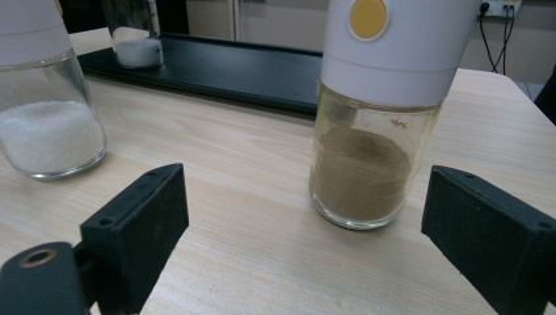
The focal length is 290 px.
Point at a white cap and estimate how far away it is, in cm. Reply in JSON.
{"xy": [396, 41], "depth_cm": 10.5}
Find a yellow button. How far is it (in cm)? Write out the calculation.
Location: (367, 17)
Edges: (350, 19), (386, 19)
Apparent size = 386 - 350 = 36 px
True size: about 1.3 cm
Distance from the camera = focal length * true size / apparent size = 290 * 1.3 / 36 = 10.5 cm
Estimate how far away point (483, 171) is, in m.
0.224
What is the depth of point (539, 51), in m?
1.286
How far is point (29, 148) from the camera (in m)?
0.178
